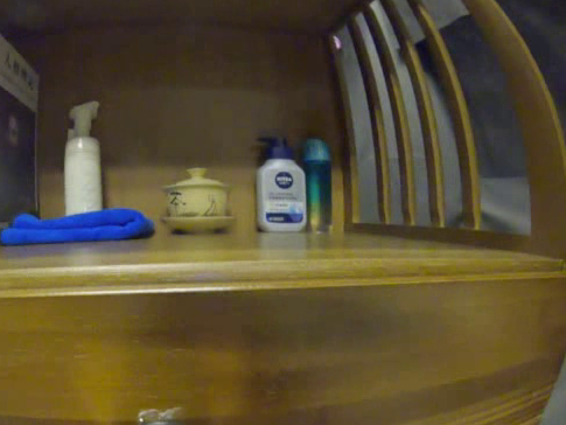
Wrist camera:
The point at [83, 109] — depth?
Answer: 16.4 inches
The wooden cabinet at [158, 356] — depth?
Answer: 4.8 inches
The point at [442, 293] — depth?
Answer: 6.4 inches
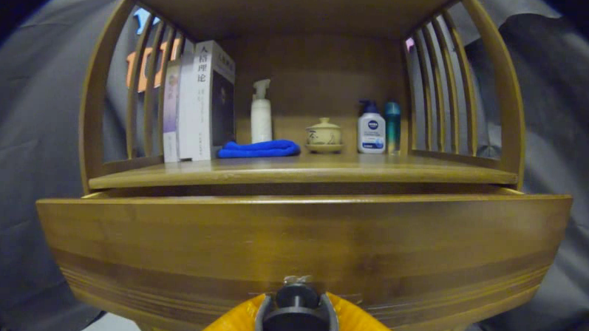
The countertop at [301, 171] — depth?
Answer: 8.4 inches
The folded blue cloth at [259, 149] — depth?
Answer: 16.4 inches
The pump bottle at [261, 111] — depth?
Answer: 20.0 inches
